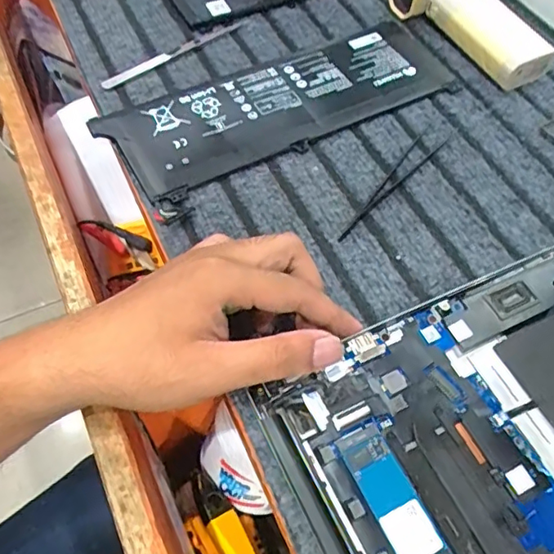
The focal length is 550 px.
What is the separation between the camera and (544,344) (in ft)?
0.992

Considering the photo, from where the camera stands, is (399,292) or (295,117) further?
(295,117)

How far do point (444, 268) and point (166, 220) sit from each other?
17.7 centimetres

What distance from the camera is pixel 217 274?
10.26 inches

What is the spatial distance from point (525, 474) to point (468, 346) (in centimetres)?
6.9

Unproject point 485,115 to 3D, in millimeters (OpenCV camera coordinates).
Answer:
(157, -121, 415)

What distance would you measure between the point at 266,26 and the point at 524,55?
208mm

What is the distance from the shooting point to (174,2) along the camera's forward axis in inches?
19.05

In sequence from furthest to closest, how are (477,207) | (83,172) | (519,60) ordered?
(83,172) → (519,60) → (477,207)

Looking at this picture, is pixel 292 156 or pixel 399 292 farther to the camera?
pixel 292 156

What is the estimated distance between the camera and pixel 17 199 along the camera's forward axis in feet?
4.504

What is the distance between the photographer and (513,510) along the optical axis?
0.253 m

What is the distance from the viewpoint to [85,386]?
9.95 inches

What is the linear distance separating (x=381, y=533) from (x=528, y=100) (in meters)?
0.339

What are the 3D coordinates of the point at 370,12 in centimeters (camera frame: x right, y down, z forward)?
(8.2, -23.1, 48.3)

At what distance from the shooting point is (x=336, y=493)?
255mm

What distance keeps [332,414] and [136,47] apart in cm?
34.2

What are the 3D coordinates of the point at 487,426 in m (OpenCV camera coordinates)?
(0.105, 0.074, 0.274)

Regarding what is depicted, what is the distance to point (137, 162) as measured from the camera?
374mm

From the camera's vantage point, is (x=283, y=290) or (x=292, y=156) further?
(x=292, y=156)

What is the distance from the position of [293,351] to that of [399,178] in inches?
6.79

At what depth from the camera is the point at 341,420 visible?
0.896ft

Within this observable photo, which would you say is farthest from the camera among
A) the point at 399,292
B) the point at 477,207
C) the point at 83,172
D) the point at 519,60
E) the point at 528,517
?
the point at 83,172
